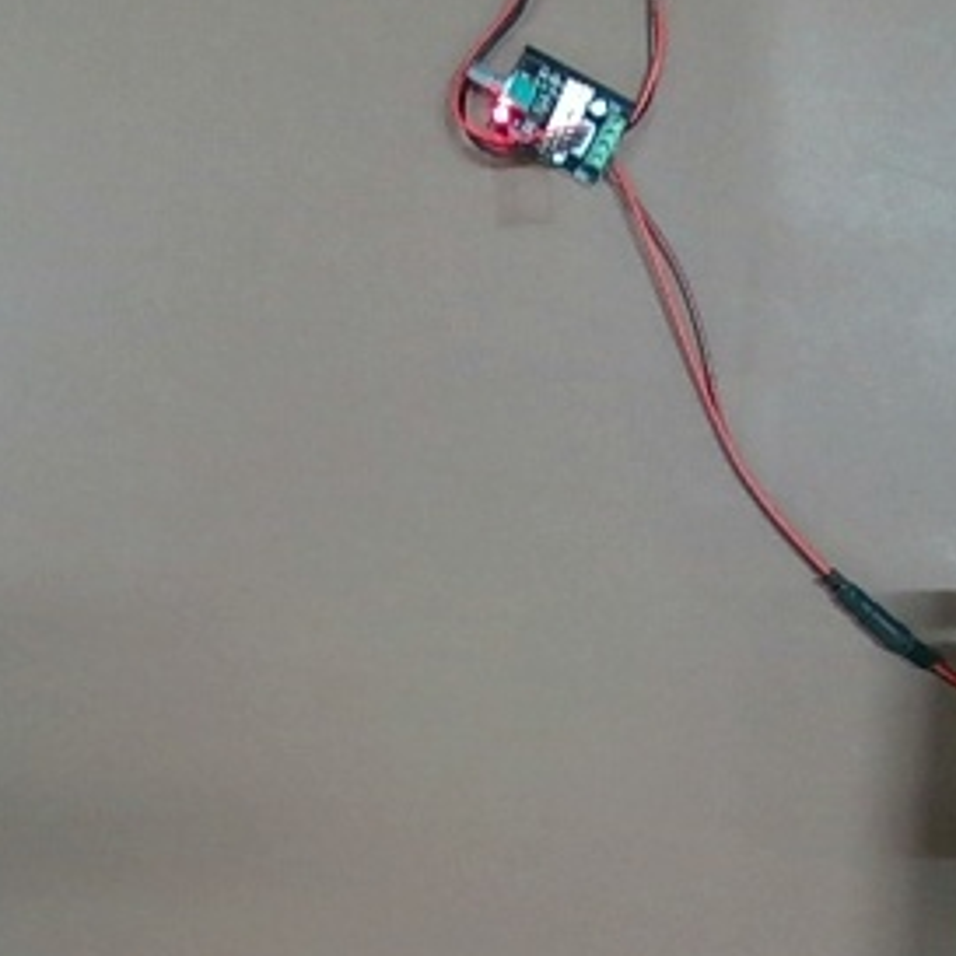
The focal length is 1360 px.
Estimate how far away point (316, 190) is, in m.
0.543
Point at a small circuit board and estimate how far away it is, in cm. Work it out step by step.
Pixel: (569, 120)
Edge pixels: (503, 87), (614, 148)
Size in pixels = √((614 - 503)² + (148 - 87)²) = 127 px
Actual size ≈ 4.9 cm
Distance = focal length · actual size / size in pixels = 1360 · 4.9 / 127 = 52.5 cm
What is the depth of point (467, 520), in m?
0.567
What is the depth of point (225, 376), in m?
0.556
